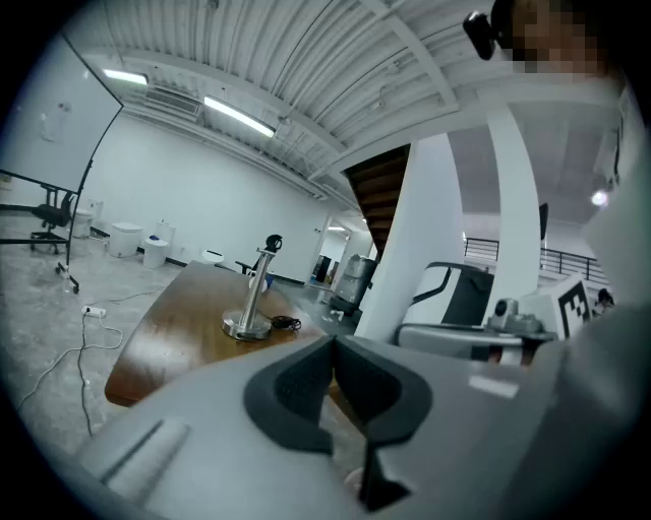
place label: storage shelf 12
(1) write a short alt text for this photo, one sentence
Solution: a fisheye view from a robot gripper looking over a wooden table with a metal stand in a white-walled indoor space.
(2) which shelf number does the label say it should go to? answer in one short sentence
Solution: it should go to storage shelf 12.
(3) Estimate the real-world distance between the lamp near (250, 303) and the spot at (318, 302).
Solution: 225 cm.
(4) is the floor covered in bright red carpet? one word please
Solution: no
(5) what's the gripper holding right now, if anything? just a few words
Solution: nothing, it's empty
